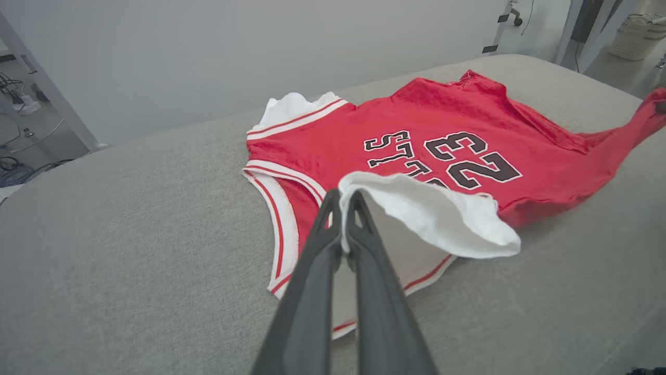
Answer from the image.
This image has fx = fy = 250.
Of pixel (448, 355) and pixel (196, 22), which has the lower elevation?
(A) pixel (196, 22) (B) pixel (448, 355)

B

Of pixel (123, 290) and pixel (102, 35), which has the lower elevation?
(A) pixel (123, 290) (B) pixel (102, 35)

A

